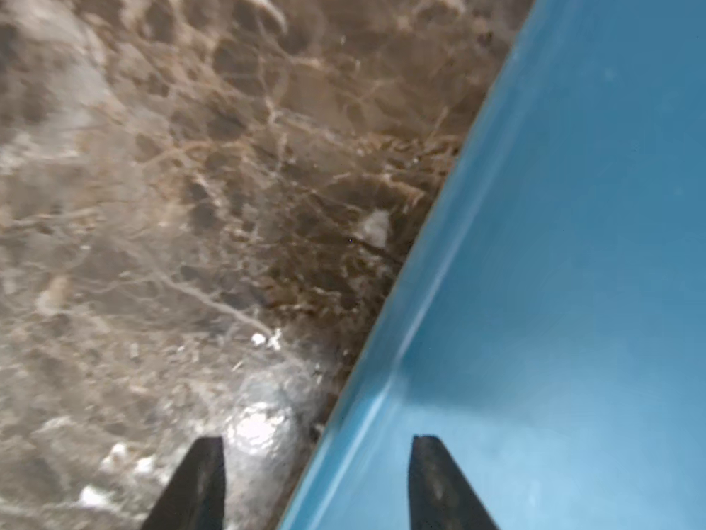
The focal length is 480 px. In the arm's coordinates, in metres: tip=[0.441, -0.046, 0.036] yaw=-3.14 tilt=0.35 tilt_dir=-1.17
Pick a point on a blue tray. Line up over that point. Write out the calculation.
Blue tray: at (687, 331)
Where the gripper would land: (324, 418)
Error right in the image: about 0.075 m
Error up in the image: about 0.023 m
Image right, in the arm's axes = (cos(yaw), sin(yaw)) = (cos(-3.14), sin(-3.14)) = (-1.000, -0.002)
Image up, in the arm's axes = (-sin(yaw), cos(yaw)) = (0.002, -1.000)
Move = error right * image right + error up * image up = 0.075 * (-1.000, -0.002) + 0.023 * (0.002, -1.000) = (-0.075, -0.023) m
Goal = tip + move = (0.441, -0.046) + (-0.075, -0.023) = (0.366, -0.069) m
Distance to move = sqrt((-0.075)^2 + (-0.023)^2) = 0.078 m
Already lined up (within 0.02 m)? 0.078 >= 0.02, so no
